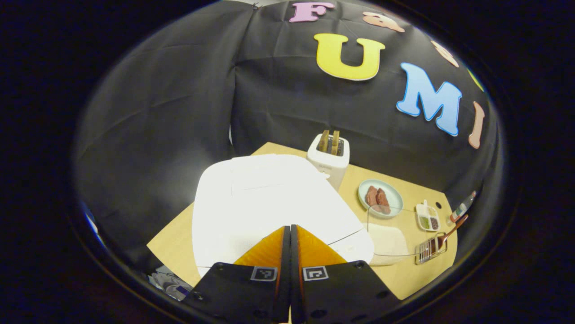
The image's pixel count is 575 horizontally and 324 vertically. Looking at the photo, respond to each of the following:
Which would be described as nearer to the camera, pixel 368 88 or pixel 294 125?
pixel 368 88

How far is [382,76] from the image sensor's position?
16.07 inches

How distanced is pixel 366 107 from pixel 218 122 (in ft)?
2.635

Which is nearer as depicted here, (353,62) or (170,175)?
(353,62)

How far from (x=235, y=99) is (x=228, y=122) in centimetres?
17.3

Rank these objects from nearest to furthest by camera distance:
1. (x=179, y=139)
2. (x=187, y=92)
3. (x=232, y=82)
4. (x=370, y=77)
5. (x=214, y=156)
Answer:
(x=370, y=77)
(x=187, y=92)
(x=179, y=139)
(x=232, y=82)
(x=214, y=156)

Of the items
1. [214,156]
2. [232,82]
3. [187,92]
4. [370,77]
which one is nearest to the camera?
[370,77]

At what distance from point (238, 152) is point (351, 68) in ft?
3.088

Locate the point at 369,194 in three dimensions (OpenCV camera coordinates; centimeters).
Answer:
(33.2, 13.8, 50.1)

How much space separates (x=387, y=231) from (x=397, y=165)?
41.4cm

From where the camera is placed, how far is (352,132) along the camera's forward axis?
24.43 inches

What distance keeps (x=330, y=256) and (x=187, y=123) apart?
0.824 m

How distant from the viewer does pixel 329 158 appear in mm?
412

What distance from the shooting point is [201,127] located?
26.77 inches

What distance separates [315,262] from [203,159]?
0.891m

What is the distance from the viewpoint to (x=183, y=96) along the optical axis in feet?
1.639

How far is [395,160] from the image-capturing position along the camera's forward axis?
1.904 feet

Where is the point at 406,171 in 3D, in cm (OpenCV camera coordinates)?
(63.1, 4.6, 57.3)

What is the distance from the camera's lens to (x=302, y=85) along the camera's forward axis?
59.0 centimetres

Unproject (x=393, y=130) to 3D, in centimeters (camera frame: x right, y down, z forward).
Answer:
(48.6, -17.4, 51.5)

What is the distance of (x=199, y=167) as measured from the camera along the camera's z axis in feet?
2.526

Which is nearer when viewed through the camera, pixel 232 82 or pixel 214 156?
pixel 232 82

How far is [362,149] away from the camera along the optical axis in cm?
64.1
